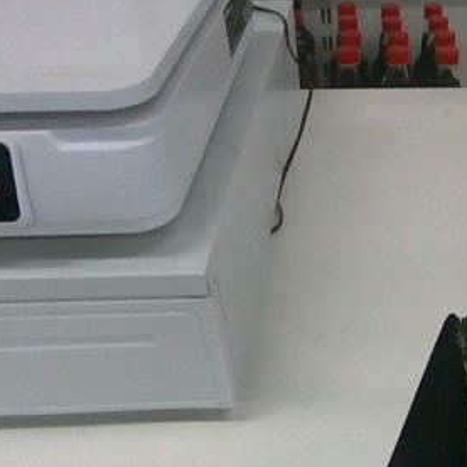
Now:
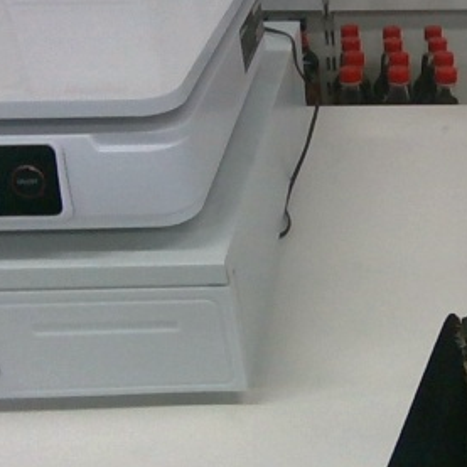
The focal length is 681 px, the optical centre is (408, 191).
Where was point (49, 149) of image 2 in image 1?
[3, 147]
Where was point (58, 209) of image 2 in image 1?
[15, 214]
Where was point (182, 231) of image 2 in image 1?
[158, 237]
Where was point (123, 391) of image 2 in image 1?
[98, 409]
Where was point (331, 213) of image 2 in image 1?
[326, 205]
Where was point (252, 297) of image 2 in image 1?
[238, 304]
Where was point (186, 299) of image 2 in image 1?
[163, 311]
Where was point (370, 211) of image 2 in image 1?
[367, 203]
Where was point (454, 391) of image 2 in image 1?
on the gripper
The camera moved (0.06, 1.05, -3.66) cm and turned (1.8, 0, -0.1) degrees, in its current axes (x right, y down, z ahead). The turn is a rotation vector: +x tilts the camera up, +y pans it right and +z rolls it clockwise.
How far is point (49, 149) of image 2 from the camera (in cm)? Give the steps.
Same point in image 1: (3, 147)
Lens distortion: small
Corrected for the turn = (3, 147) rotated by (-1.8, 0, 0.1) degrees = (4, 168)
Disparity in x = 4 - 49 = -45 px
Pixels from centre = 4 - 408 = -404 px
Depth = (focal length * move right - pixels from centre * move ahead) / disparity = (681 * 0.06 - (-404) * (-3.66)) / (-45) = (40.86 - 1478.64) / (-45) = -1437.78 / (-45) = 32.0 cm
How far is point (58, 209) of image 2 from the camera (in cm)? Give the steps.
Same point in image 1: (15, 214)
Lens distortion: small
Corrected for the turn = (15, 214) rotated by (-1.8, 0, 0.1) degrees = (14, 235)
Disparity in x = 14 - 58 = -44 px
Pixels from centre = 14 - 408 = -394 px
Depth = (focal length * move right - pixels from centre * move ahead) / disparity = (681 * 0.06 - (-394) * (-3.66)) / (-44) = (40.86 - 1442.04) / (-44) = -1401.18 / (-44) = 31.8 cm
